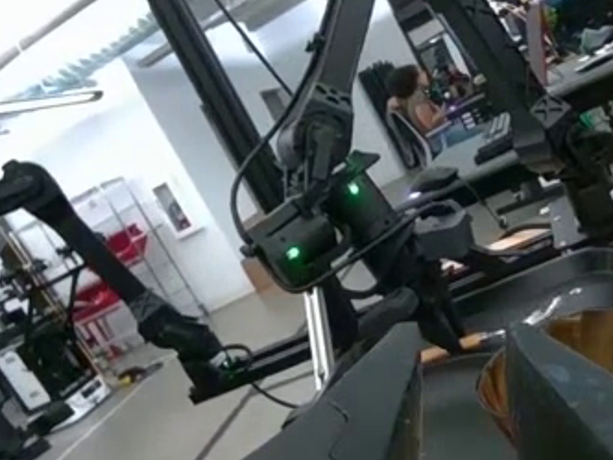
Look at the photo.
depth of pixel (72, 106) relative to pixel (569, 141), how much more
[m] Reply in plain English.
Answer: It's 4.82 meters deeper.
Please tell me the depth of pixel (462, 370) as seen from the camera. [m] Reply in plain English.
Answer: The depth is 0.53 meters.
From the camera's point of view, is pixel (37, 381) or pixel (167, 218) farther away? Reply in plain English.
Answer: Farther: pixel (167, 218)
